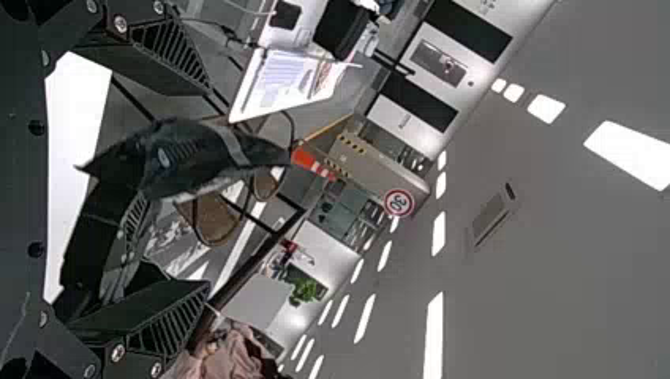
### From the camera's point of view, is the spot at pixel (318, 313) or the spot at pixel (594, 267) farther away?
spot at pixel (318, 313)

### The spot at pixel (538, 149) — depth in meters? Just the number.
4.24

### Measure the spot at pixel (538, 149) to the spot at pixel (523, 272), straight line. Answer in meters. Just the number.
1.98

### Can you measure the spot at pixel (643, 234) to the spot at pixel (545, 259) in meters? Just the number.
0.80

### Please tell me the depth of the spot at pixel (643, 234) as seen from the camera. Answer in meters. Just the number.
2.05

